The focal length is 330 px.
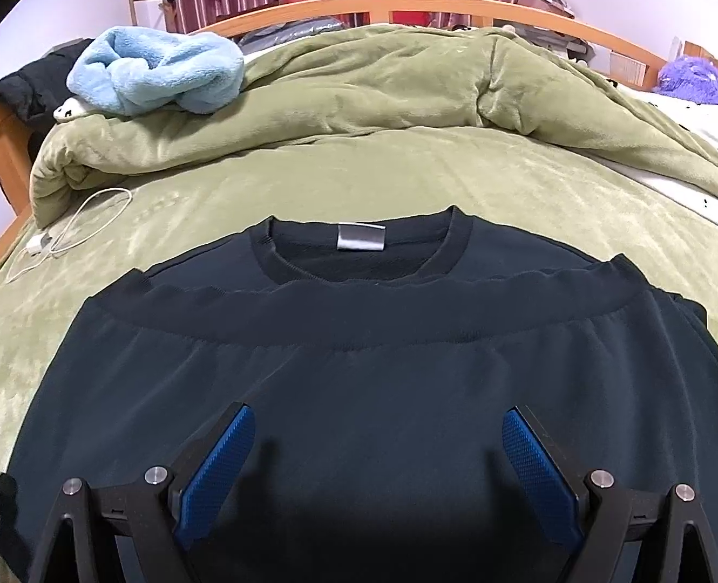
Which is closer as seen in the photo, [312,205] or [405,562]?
[405,562]

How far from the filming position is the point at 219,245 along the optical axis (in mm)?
286

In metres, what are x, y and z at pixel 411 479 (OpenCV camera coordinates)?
(0.022, 0.082, 0.128)

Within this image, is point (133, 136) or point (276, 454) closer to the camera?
point (276, 454)

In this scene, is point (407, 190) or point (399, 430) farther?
point (407, 190)

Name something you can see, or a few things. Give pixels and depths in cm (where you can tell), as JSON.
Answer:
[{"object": "purple plush", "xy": [693, 77]}, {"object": "bunched green duvet", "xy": [372, 96], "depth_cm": 44.5}, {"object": "grey neck label", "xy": [360, 237], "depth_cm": 26.7}, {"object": "dark navy sweatshirt", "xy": [372, 361], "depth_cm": 18.1}]

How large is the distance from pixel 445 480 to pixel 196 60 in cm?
60.0

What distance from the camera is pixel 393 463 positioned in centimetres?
13.4

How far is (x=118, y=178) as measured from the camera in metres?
0.489

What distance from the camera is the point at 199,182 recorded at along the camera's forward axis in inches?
16.57

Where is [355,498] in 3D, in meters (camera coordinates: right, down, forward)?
(-0.003, 0.088, 0.123)

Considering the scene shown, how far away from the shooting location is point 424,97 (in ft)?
1.441

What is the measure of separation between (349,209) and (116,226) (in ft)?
1.142

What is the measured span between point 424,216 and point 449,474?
0.216 metres

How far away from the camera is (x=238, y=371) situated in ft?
0.607

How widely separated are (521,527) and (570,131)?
0.500 meters

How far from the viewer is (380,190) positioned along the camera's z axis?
1.100 feet

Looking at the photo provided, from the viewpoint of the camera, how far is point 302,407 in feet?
0.528
